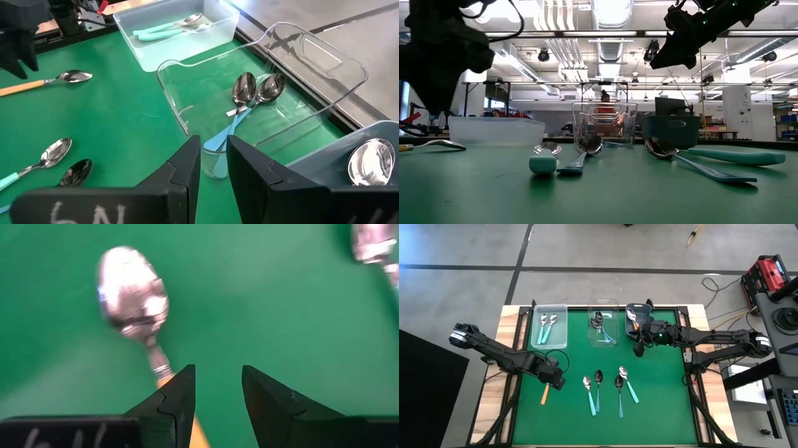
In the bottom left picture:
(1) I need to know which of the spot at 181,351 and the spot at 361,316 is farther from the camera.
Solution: spot at 361,316
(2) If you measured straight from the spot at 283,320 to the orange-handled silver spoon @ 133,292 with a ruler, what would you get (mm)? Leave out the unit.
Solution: 123
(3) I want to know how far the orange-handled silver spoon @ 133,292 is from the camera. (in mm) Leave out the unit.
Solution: 118
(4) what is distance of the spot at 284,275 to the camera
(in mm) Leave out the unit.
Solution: 159
